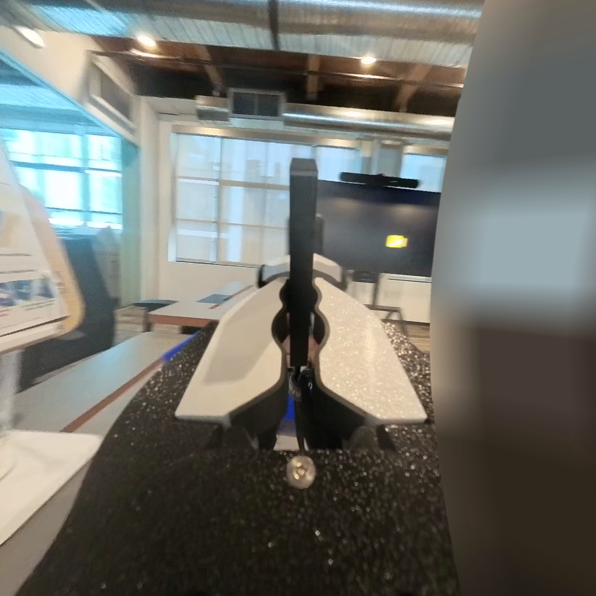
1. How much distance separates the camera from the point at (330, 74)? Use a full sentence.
The point at (330, 74) has a depth from the camera of 2.75 m.
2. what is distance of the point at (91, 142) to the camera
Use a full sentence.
The camera sees the point at (91, 142) at a depth of 3.88 m.
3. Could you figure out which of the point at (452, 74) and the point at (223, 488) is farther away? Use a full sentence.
Of the point at (452, 74) and the point at (223, 488), the one sitting further away is the point at (452, 74).
